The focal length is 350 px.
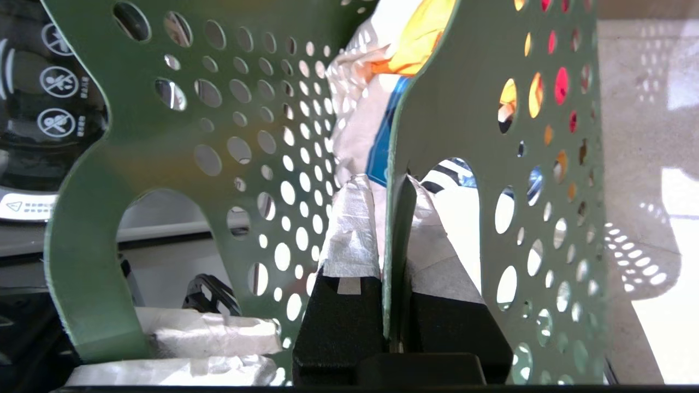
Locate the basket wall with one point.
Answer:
(454, 109)

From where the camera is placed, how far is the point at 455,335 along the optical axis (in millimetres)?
71
